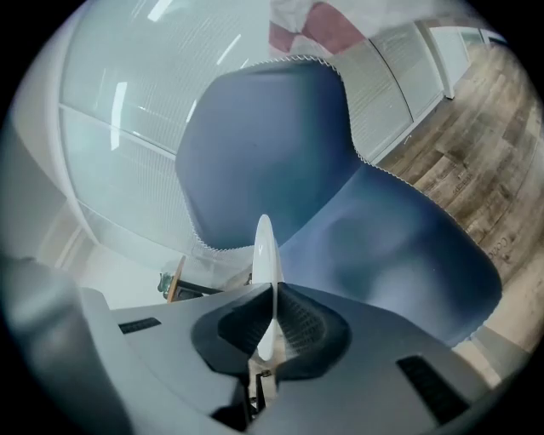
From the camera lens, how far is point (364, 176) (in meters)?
0.279

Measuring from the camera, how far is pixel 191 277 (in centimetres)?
184.7

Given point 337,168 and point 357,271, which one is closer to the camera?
point 357,271

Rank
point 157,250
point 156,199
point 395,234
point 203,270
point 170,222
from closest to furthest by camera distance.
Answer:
point 395,234 → point 156,199 → point 170,222 → point 157,250 → point 203,270

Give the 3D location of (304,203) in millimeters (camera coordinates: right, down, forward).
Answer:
(87, -37, 340)

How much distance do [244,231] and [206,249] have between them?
1179 mm

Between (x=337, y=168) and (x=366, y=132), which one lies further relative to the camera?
(x=366, y=132)

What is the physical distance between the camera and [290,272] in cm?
36.5

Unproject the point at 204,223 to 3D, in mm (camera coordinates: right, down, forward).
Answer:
(-176, 15, 318)

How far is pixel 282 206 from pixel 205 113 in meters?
0.299

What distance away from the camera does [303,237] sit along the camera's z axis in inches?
14.76

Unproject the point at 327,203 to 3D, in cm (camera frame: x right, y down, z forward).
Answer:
(15.5, -3.8, 34.3)

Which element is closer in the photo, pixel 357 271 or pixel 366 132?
pixel 357 271

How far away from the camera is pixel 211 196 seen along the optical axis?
305mm

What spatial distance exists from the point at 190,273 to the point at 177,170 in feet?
6.674

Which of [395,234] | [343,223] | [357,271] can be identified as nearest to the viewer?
[395,234]

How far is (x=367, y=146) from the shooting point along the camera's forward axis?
63.5 cm

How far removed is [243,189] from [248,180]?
0.024 metres

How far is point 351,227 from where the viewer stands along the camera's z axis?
10.18 inches

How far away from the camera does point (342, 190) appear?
0.318 meters

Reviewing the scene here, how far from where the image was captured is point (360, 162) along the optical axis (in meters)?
0.281

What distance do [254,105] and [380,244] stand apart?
1.188ft

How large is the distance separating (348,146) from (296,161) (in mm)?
131
